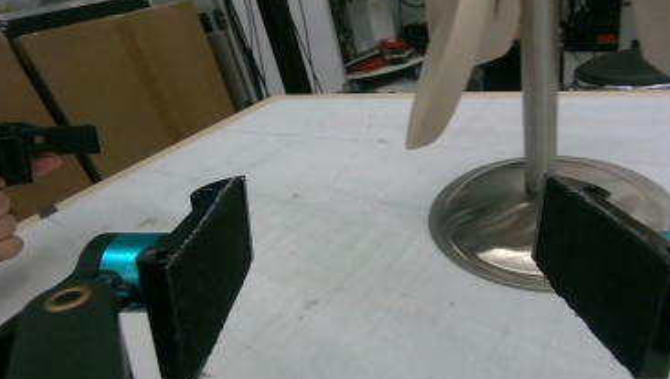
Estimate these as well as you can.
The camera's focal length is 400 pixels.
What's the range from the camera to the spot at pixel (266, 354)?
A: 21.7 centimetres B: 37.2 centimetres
A
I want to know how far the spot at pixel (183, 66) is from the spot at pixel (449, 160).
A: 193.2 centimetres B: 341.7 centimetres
A
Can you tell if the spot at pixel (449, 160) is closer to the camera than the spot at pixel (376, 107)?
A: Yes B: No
A
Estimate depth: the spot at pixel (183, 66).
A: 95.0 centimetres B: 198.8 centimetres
B
